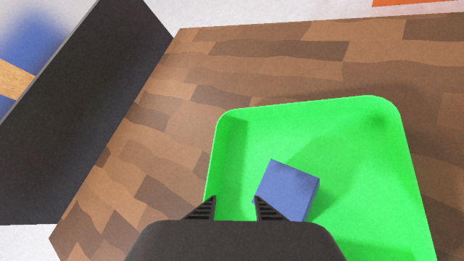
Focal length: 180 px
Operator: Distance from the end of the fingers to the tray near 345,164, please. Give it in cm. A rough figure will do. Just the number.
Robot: 15
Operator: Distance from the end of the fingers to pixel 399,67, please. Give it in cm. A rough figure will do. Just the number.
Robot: 28
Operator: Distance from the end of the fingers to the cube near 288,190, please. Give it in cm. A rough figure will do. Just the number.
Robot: 6
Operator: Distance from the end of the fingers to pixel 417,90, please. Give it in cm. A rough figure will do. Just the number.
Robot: 26
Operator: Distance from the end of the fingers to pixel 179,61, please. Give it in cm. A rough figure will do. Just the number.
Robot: 40
